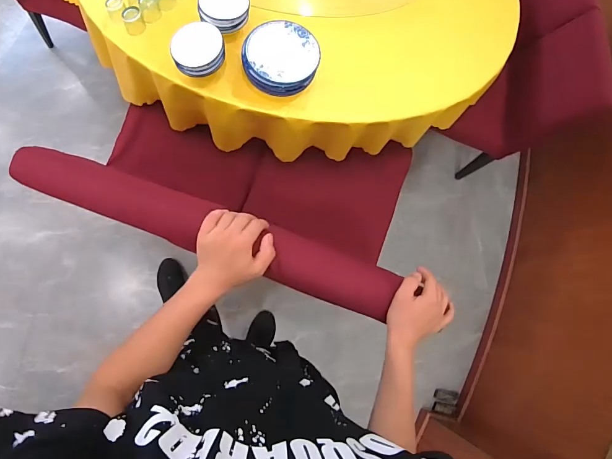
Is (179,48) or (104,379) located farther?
(179,48)

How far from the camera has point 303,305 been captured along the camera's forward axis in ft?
4.94

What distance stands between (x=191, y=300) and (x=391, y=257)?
4.118 ft

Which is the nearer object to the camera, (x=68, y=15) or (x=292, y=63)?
(x=292, y=63)

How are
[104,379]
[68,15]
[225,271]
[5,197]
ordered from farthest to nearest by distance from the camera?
[5,197] → [68,15] → [225,271] → [104,379]

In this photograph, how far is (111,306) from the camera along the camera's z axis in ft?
4.49

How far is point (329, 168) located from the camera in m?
1.02

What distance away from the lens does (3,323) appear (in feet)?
4.08

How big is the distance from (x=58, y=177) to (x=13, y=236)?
1.13 metres

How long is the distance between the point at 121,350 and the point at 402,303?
0.41 metres

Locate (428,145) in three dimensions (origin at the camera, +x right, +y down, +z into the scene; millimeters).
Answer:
(565, -366, 1661)

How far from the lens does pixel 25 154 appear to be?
0.53 m

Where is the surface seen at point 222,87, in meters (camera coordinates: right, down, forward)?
(-0.178, -0.308, 0.777)

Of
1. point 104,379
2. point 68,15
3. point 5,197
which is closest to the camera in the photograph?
point 104,379

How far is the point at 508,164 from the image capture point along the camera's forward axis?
171.9 centimetres

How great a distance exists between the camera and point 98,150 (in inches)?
53.57

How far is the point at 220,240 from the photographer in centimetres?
52.8

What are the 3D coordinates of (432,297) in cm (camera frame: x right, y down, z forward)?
(19.9, 10.9, 57.6)

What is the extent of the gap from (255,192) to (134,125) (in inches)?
16.47

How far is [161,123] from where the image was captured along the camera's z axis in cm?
101.6

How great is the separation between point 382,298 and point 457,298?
122.9cm

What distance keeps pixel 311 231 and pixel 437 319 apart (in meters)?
0.46
